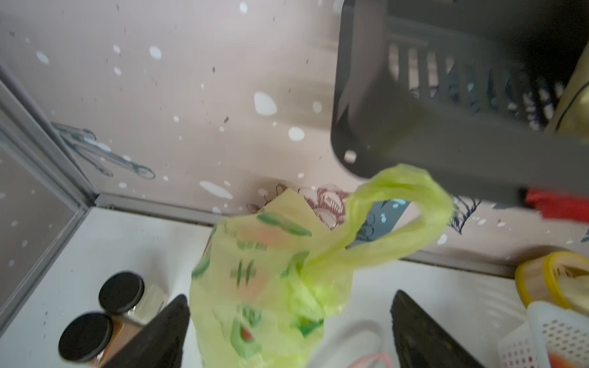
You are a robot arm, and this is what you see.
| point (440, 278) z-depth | 45 centimetres. |
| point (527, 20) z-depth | 15 centimetres. |
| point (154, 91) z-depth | 28 centimetres. |
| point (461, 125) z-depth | 8 centimetres. |
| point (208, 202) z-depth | 45 centimetres. |
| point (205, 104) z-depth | 29 centimetres. |
